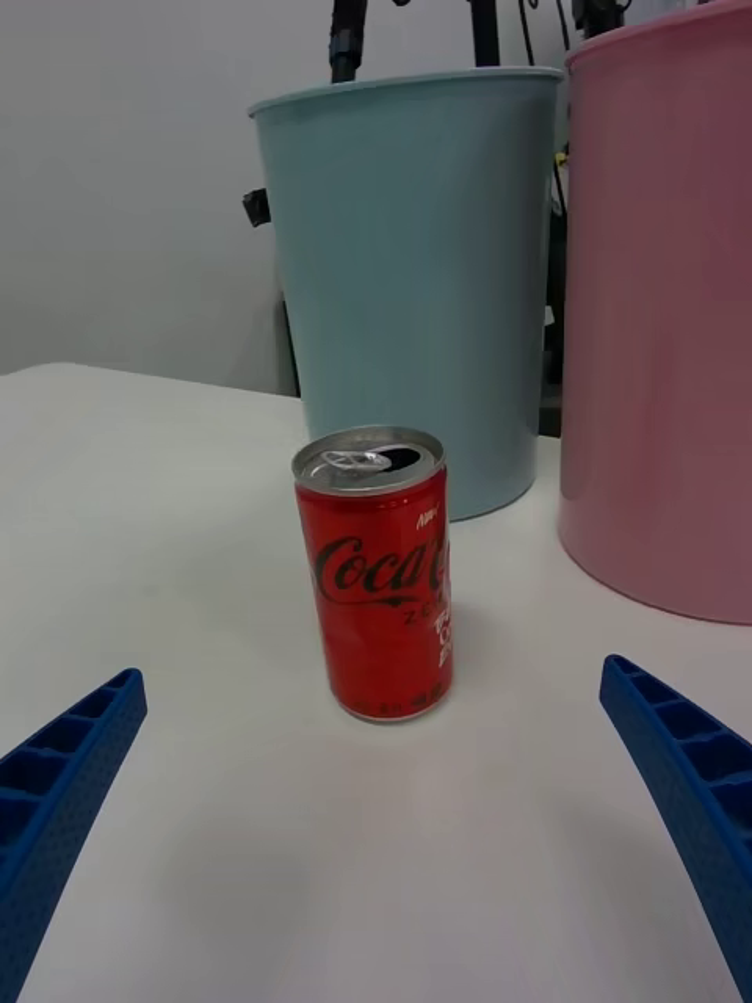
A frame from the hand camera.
What's the depth of the can in this frame?
It's about 0.192 meters away.
the can how wide
I'd put it at 0.047 meters.
Depth reading at the pink bin seen at <657, 464>?
Approximately 0.251 meters.
Need the can's length.
My estimate is 0.109 meters.
